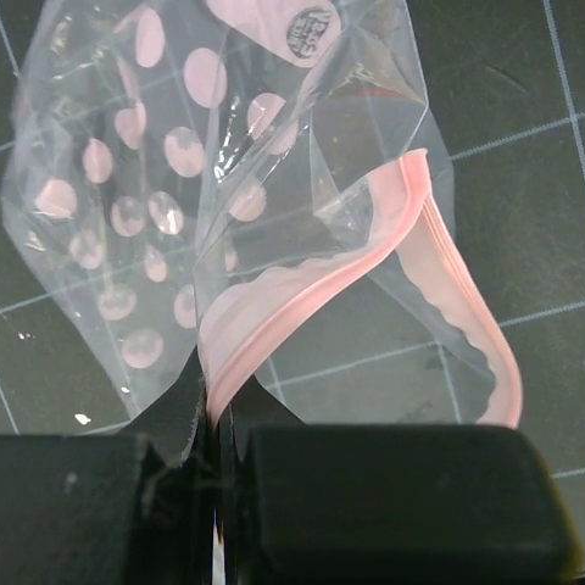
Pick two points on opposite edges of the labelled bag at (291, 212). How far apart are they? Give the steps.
True size: about 30.1 cm
Endpoints: (4, 212), (452, 212)
Apparent size = 452 - 4 = 448 px
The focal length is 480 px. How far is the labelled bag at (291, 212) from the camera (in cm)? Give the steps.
Depth = focal length * true size / apparent size = 480 * 30.1 / 448 = 32.2 cm
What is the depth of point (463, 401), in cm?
30.9
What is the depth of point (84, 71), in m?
0.311
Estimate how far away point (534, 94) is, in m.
0.272
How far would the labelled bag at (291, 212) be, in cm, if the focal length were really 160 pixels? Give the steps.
Depth = focal length * true size / apparent size = 160 * 30.1 / 448 = 10.8 cm
